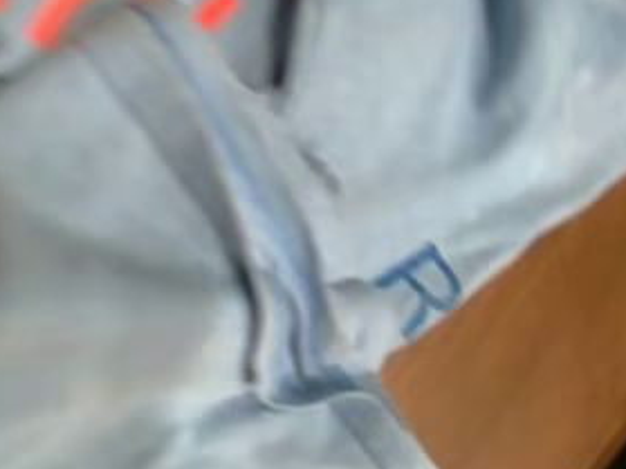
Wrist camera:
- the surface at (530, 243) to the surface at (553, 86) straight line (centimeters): 7.5
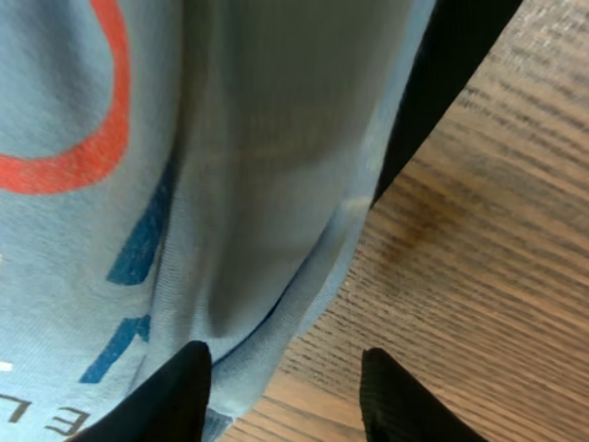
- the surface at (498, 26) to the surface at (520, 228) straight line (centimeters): 4.6
